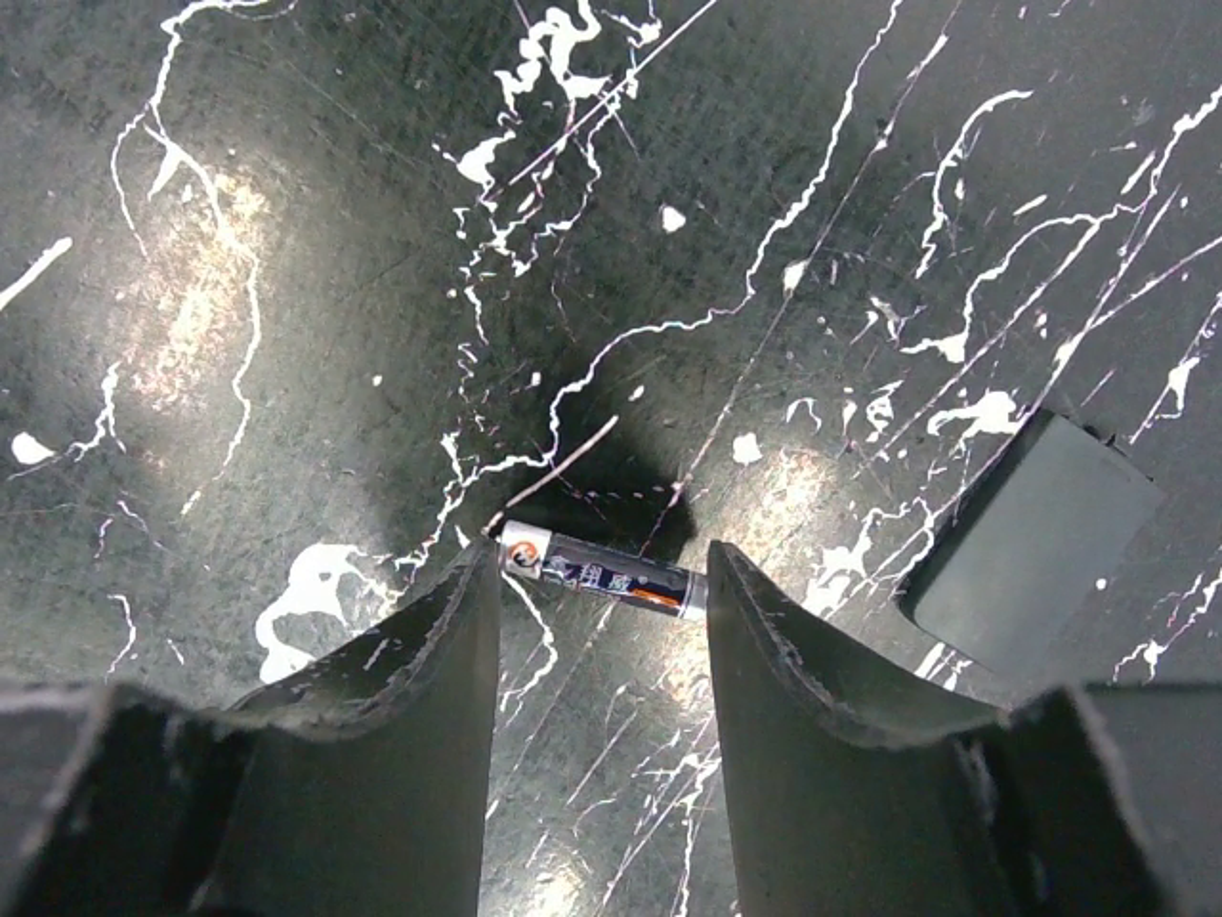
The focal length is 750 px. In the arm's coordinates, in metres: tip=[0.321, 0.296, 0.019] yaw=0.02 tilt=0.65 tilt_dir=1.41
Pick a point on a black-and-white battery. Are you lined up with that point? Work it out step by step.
Black-and-white battery: at (545, 554)
Going straight down, the gripper lands at: (607, 556)
Offset right in the picture ≈ -0.012 m
Offset up in the picture ≈ 0.002 m
Picture right, in the arm's axes = (cos(yaw), sin(yaw)) = (cos(0.02), sin(0.02)) = (1.000, 0.020)
Picture up, in the arm's axes = (-sin(yaw), cos(yaw)) = (-0.020, 1.000)
Move = offset right × picture right + offset up × picture up = -0.012 × (1.000, 0.020) + 0.002 × (-0.020, 1.000) = (-0.012, 0.002) m
New position = tip + move = (0.321, 0.296) + (-0.012, 0.002) = (0.309, 0.298) m
Length of the move = √((-0.012)² + 0.002²) = 0.012 m
Lined up (within 0.02 m)? 0.012 < 0.02, so yes
